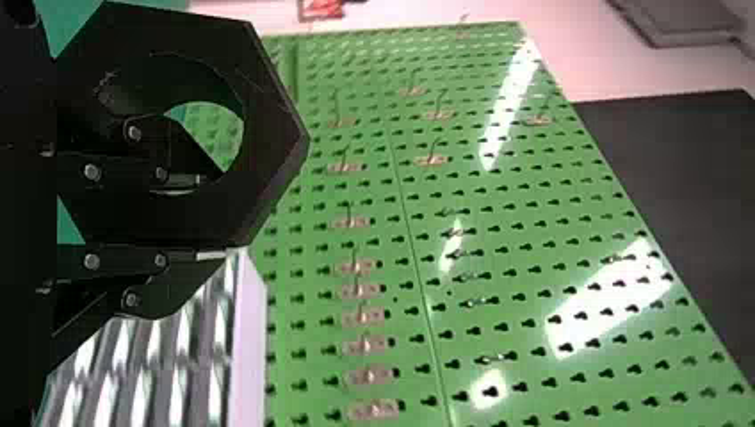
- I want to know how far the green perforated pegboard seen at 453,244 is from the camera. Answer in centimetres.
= 76.0
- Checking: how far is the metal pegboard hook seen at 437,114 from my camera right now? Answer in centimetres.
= 97.4
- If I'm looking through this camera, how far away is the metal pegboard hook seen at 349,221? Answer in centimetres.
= 78.6
